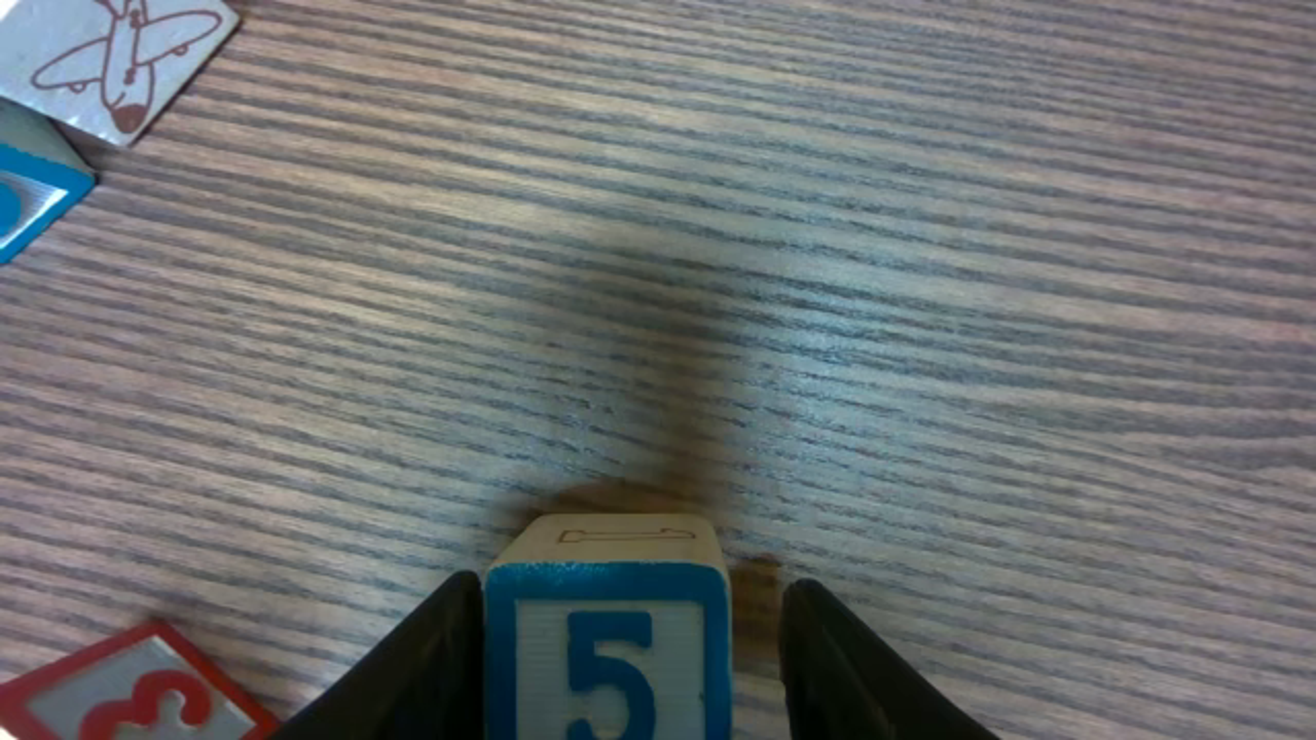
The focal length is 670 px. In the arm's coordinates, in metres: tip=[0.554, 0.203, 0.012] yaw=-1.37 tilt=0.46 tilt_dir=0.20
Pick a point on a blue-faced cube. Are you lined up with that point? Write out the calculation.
Blue-faced cube: at (605, 584)
Spot straight below the gripper: (650, 611)
Offset right in the picture: about -0.005 m
Offset up in the picture: about 0.008 m
Picture right, in the arm's axes = (cos(yaw), sin(yaw)) = (cos(-1.37), sin(-1.37)) = (0.199, -0.980)
Picture up, in the arm's axes = (-sin(yaw), cos(yaw)) = (0.980, 0.199)
Move = offset right * picture right + offset up * picture up = -0.005 * (0.199, -0.980) + 0.008 * (0.980, 0.199) = (0.007, 0.006) m
New position = tip + move = (0.554, 0.203) + (0.007, 0.006) = (0.561, 0.209) m
Distance to move = sqrt(0.007^2 + 0.006^2) = 0.009 m
Lined up (within 0.02 m)? 0.009 < 0.02, so yes
